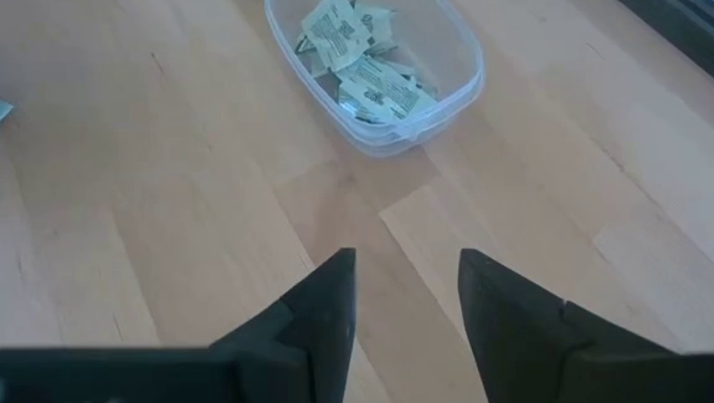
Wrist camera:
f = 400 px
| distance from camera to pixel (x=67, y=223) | 25.2 centimeters |
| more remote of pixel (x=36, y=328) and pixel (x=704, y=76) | Pixel (x=704, y=76) |
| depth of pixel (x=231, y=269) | 23.3 centimeters |
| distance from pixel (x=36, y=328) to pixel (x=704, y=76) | 44.1 centimeters |
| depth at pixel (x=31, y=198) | 26.1 centimeters |
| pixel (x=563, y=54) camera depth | 27.9 centimeters |
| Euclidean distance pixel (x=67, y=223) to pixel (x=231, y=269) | 11.2 centimeters |
